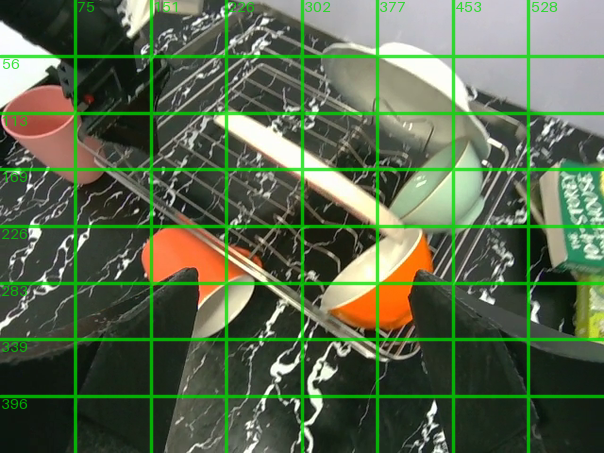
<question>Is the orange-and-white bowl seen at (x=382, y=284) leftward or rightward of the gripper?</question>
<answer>Right, no doubt.</answer>
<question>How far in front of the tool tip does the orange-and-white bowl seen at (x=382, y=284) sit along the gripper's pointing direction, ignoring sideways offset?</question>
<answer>0.075m or so.</answer>
